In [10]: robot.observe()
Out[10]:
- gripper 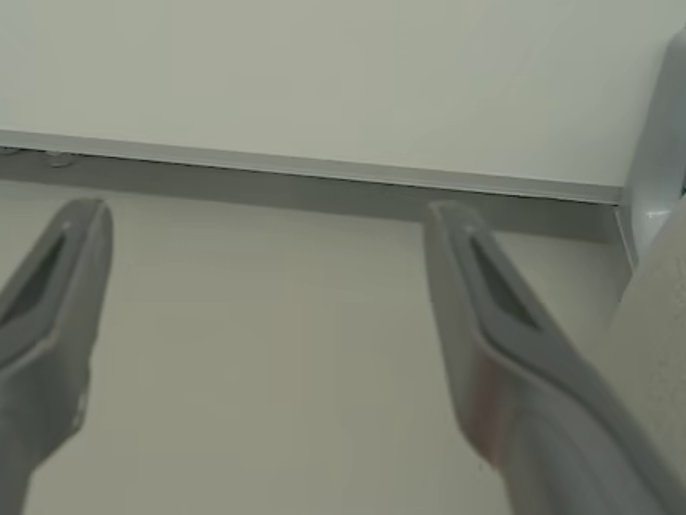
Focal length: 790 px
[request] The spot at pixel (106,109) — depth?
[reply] 28.5 inches
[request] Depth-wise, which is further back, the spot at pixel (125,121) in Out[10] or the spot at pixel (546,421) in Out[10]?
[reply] the spot at pixel (125,121) in Out[10]
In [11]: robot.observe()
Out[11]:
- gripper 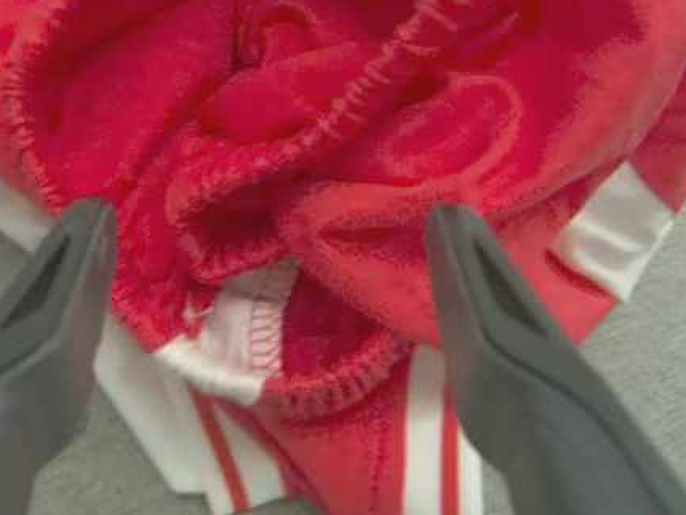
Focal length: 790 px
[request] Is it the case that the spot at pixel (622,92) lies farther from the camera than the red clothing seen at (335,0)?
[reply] no
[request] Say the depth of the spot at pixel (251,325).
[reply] 6.1 inches
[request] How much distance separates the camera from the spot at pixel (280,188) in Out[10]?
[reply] 32.6 inches
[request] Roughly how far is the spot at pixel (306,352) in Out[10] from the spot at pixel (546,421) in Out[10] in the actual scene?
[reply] 23.4 inches
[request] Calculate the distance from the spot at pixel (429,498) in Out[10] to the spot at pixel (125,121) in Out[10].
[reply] 16.7 inches
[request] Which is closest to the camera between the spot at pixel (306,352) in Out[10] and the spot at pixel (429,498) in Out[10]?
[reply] the spot at pixel (429,498) in Out[10]
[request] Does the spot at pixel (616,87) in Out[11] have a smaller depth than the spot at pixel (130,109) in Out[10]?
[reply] yes
